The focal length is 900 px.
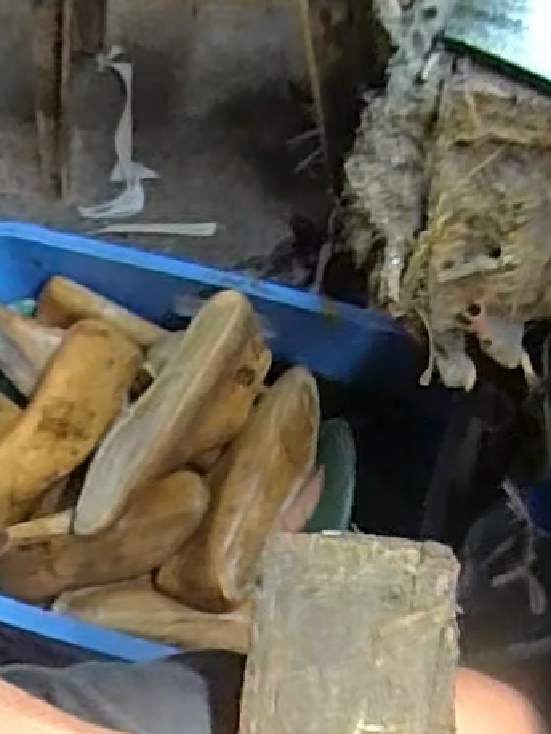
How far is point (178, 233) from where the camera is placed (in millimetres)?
1233

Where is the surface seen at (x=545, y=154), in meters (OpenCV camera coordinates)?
(0.117, -0.092, 0.387)

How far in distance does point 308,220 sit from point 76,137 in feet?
1.13

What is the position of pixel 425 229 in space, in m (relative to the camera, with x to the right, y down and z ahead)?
(0.065, -0.059, 0.389)

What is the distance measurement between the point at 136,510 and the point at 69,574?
78mm

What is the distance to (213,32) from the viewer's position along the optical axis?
1442 mm

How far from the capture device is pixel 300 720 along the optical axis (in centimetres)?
36.6

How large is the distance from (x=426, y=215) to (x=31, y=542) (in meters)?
0.49

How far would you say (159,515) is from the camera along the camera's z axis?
0.75 metres

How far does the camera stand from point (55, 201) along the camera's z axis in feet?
4.08

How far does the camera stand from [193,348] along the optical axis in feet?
2.61

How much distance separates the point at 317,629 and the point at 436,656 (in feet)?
0.17

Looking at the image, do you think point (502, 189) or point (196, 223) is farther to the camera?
point (196, 223)

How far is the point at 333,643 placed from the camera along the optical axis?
0.38m

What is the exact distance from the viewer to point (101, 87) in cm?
138.0

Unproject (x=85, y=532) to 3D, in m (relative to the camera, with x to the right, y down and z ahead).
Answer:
(-0.147, 0.130, 0.712)

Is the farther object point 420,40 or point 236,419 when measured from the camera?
point 236,419

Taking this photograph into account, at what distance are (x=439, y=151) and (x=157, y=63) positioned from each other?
1145 mm

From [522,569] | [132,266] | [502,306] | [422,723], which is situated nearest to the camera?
[422,723]

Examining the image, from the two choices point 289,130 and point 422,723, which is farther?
point 289,130

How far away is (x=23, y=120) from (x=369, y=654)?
3.531ft

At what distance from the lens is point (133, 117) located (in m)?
1.36

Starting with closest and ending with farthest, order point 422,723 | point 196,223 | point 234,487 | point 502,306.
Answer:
point 422,723 → point 502,306 → point 234,487 → point 196,223
